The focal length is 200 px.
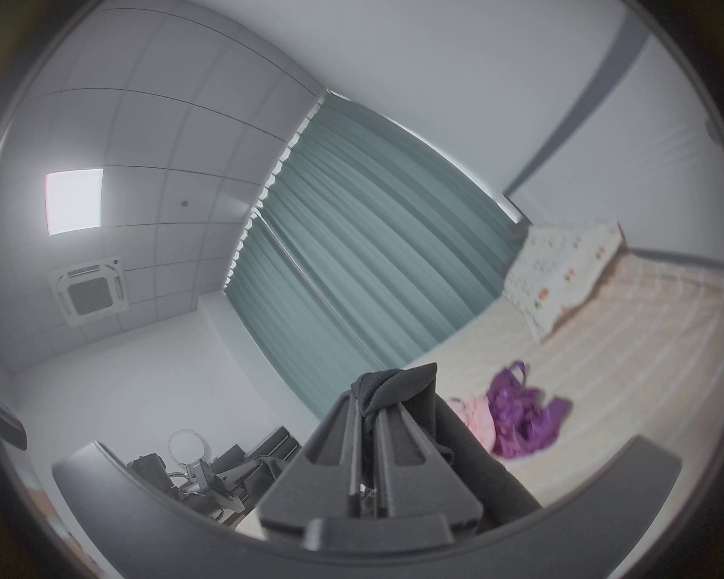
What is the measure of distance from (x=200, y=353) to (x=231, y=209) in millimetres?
2147

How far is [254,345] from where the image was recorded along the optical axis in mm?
2794

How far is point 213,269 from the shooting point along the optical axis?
2550 mm

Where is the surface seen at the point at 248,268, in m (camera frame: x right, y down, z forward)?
(-1.621, -0.310, 2.564)

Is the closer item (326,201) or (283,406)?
(326,201)

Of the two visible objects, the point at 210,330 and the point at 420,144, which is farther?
the point at 210,330

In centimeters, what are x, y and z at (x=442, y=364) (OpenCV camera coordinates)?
(44.4, 40.6, 98.2)

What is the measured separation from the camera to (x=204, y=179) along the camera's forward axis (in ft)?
4.87

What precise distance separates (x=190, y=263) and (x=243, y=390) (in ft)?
6.32

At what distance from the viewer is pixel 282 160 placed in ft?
6.44

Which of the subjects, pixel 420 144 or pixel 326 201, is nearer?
pixel 420 144

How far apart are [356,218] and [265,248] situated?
4.398 feet

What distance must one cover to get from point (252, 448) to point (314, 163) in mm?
3519

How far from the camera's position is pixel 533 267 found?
70.0cm

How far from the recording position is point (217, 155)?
1392 mm

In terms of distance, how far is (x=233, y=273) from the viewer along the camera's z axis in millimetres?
2771

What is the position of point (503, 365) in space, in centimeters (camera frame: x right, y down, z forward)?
(49.5, 26.3, 56.2)

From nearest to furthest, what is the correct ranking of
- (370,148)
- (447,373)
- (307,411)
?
(447,373)
(370,148)
(307,411)

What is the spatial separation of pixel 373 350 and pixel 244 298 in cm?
214.8

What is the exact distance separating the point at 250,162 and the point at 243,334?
8.049 feet

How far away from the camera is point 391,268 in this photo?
1684 mm

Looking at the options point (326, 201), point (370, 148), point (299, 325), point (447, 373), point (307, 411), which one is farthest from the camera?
point (307, 411)

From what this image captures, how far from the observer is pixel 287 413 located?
7.897ft
